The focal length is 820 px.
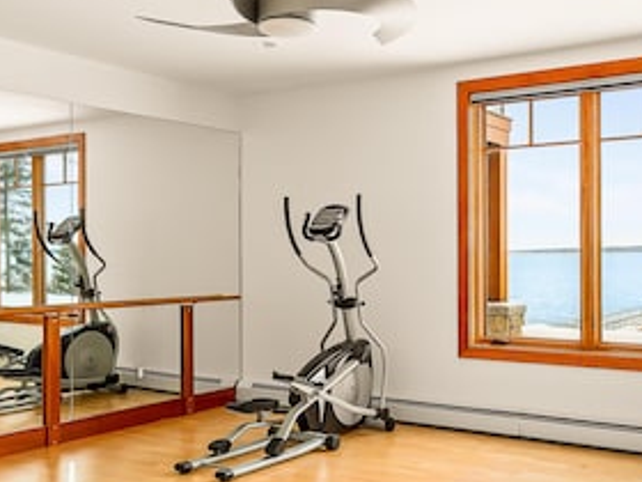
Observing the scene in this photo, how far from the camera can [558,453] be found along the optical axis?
5.05 meters

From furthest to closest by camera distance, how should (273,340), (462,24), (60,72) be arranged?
1. (273,340)
2. (60,72)
3. (462,24)

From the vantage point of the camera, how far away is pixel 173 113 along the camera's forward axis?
6439 mm

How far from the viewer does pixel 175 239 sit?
650 cm

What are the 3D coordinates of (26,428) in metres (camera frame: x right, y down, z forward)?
(-1.89, 1.21, 5.48)

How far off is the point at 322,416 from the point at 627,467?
197 cm

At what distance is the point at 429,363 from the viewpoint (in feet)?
19.4

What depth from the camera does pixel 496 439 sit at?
5460mm

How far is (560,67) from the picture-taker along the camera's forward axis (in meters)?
5.31

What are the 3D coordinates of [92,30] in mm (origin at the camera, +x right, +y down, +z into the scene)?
(-1366, -1268, 5071)

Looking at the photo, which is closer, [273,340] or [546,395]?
[546,395]

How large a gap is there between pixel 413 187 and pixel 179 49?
1.89 metres

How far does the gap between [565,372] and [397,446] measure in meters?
1.19

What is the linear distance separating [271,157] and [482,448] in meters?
2.95

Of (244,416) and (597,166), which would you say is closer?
(597,166)

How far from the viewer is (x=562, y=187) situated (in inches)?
217

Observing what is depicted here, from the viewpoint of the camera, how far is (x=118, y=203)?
5.99 m

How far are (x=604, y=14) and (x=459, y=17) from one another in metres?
0.81

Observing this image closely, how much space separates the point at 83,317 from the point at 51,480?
4.67ft

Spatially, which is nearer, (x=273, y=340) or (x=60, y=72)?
(x=60, y=72)

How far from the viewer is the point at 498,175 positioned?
5904 millimetres

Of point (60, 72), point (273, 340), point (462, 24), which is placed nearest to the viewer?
point (462, 24)

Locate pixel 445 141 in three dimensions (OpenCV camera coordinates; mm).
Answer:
(902, -714, 5833)
